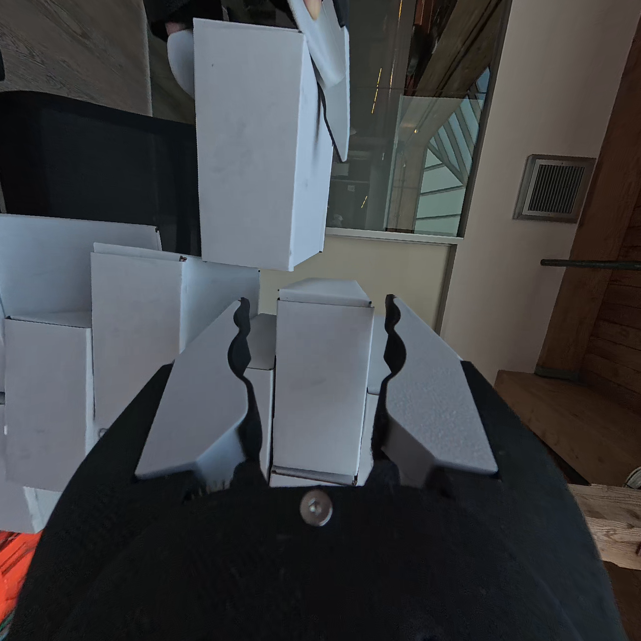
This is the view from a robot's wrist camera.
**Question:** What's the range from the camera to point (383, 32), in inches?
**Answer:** 70.5 inches.

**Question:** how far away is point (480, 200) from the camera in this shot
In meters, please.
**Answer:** 1.928 meters.

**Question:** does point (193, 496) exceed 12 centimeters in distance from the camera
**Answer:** Nope.

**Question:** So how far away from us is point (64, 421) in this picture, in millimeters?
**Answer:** 160 millimeters.

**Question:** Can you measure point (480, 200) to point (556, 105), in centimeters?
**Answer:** 68.6 centimeters.

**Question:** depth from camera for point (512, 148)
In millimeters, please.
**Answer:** 1832 millimeters.

